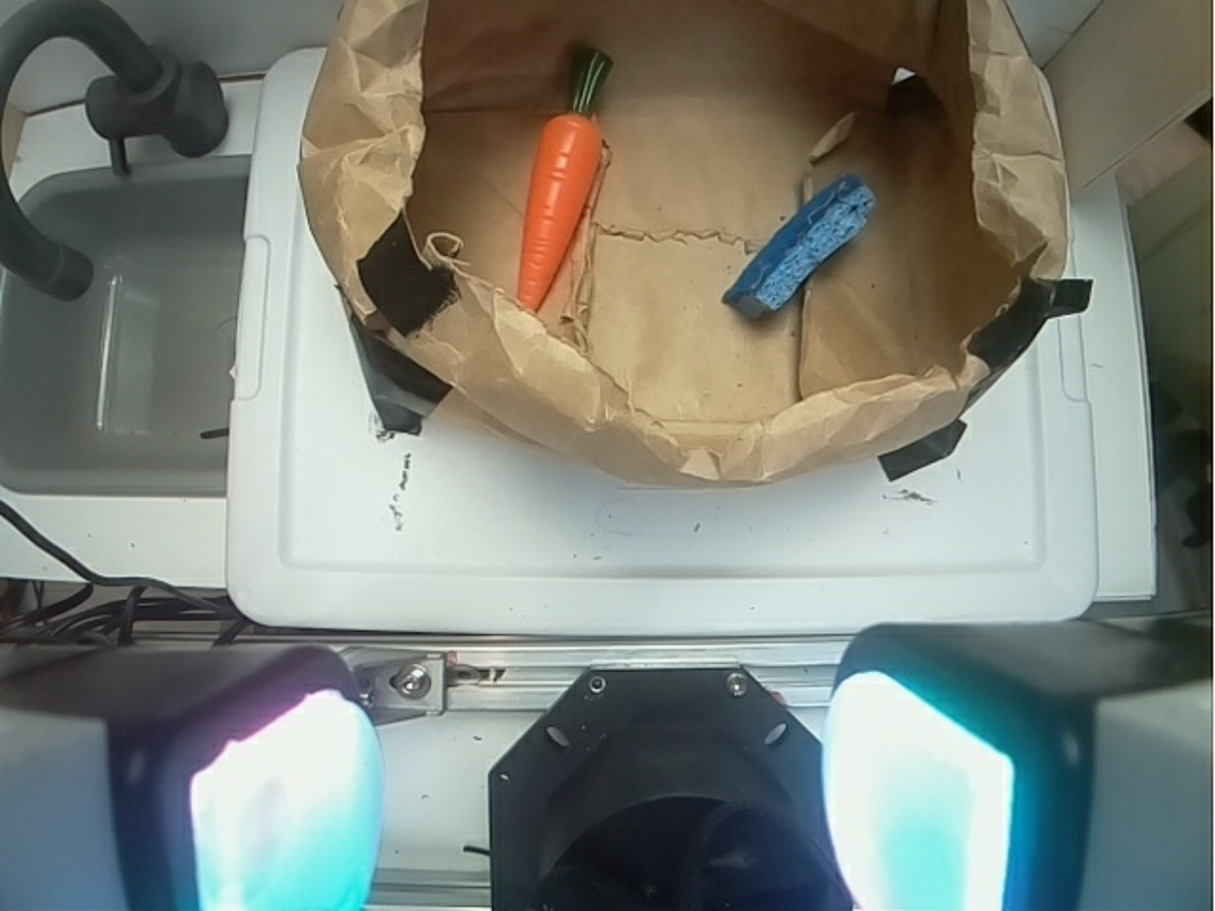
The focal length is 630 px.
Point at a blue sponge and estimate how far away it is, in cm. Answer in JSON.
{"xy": [803, 247], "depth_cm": 26.8}
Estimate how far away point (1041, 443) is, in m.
0.287
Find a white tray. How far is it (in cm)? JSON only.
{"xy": [665, 553], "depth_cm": 28.7}
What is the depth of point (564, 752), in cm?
26.2
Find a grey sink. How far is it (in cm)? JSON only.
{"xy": [114, 361], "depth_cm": 32.0}
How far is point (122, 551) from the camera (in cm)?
30.2
